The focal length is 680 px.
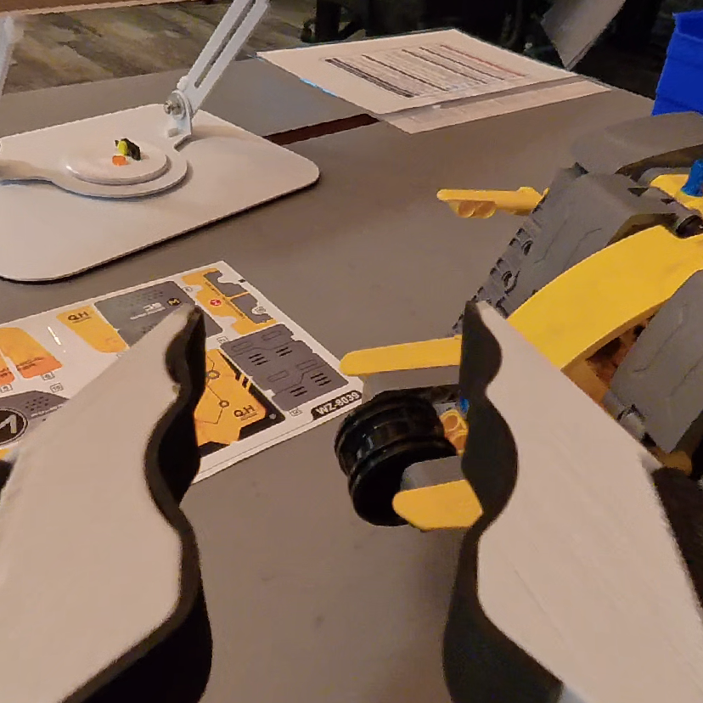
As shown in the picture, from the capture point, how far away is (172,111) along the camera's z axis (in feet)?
1.54

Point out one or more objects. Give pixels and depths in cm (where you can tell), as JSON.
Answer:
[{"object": "sticker sheet", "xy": [47, 397]}, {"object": "paper sheet", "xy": [436, 75], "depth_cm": 67.8}, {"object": "white stand", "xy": [101, 211], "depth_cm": 38.7}]

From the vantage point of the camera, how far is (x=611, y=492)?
0.290 ft

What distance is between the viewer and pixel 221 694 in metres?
0.18

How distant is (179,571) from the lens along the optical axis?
75mm

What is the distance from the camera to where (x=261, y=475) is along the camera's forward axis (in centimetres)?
25.2

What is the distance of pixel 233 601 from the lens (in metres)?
0.21

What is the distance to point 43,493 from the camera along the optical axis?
3.34 inches

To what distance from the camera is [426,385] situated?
196mm
